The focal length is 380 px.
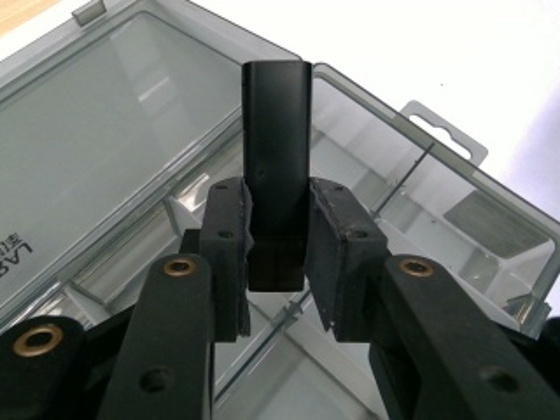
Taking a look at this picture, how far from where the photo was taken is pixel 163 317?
0.193ft

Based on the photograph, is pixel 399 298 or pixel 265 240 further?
pixel 265 240

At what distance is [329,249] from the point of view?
0.08 m

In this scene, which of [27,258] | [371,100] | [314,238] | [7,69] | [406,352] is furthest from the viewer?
[7,69]

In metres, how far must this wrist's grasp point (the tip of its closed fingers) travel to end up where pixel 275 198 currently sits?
0.02

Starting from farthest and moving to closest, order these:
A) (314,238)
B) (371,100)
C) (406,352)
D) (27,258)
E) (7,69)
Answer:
(7,69)
(371,100)
(27,258)
(314,238)
(406,352)

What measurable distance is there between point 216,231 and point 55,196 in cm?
14.5

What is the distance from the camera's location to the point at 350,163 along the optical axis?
0.21 m

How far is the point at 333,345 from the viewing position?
0.544ft

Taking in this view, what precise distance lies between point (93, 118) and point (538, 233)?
22.2 centimetres

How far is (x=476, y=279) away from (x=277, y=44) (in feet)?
0.57

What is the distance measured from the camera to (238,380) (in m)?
0.16

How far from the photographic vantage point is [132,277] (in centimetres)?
16.9

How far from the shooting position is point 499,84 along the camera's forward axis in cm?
24.4

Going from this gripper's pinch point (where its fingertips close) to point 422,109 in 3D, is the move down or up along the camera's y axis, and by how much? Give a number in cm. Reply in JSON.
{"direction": "up", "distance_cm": 4.9}

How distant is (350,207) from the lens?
0.09 m

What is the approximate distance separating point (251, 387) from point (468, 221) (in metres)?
0.12

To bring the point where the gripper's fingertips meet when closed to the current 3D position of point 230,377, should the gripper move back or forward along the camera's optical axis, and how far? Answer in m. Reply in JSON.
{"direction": "forward", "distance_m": 0.044}

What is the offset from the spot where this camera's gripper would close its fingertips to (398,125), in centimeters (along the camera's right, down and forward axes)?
(5.2, -4.0, 6.3)

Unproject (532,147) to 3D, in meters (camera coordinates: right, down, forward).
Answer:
(0.143, -0.035, 0.227)

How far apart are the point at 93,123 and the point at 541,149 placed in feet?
0.83

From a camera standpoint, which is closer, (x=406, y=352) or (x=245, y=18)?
(x=406, y=352)

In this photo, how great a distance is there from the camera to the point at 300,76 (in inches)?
3.48

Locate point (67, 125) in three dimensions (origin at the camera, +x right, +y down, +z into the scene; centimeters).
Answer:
(-11.7, -4.7, 20.0)

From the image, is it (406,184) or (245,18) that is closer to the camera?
(406,184)

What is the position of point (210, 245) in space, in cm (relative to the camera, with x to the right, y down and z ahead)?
(-1.4, 0.7, 7.4)

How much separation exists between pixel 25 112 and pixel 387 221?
0.20 m
